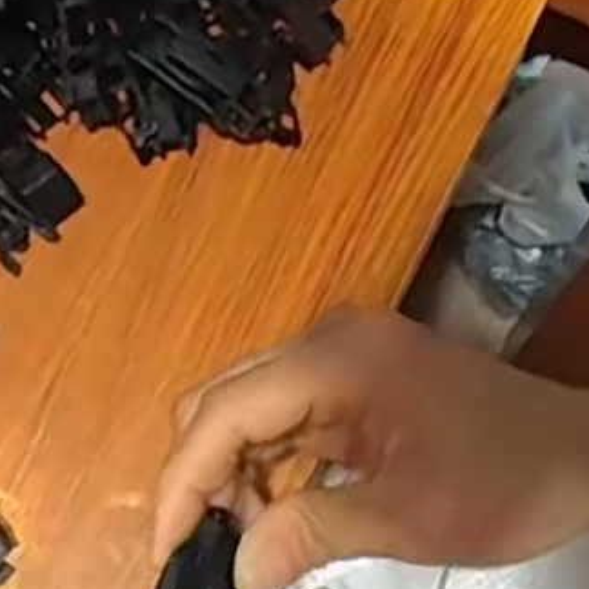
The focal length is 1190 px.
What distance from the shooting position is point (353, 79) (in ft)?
1.43

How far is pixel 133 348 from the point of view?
397 millimetres

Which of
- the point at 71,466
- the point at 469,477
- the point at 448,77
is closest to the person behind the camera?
the point at 469,477

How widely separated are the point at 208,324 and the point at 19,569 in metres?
0.10

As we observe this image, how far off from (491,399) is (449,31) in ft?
0.64

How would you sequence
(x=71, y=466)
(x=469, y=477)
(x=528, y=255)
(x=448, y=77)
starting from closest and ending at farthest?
(x=469, y=477)
(x=71, y=466)
(x=448, y=77)
(x=528, y=255)

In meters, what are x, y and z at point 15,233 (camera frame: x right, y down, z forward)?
(-0.095, -0.021, 0.403)

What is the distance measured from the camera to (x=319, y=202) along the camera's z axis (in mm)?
419

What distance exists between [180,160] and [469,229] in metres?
0.66

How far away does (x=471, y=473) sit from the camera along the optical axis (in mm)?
278

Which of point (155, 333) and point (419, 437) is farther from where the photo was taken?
point (155, 333)

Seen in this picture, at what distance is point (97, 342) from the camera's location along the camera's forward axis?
397 millimetres

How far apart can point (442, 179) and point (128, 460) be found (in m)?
0.15

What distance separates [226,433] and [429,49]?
0.21 meters

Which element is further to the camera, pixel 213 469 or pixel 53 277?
pixel 53 277

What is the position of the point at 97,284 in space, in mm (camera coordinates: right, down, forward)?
(-68, -3, 407)

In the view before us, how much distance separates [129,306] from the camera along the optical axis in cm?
40.2

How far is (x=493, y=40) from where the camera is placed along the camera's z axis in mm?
440

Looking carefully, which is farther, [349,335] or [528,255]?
[528,255]

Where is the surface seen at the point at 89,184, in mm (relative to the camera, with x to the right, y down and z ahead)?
(-72, -38, 418)

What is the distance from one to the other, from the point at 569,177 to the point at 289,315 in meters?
0.66

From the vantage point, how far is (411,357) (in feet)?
0.94

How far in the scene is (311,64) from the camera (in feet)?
1.43
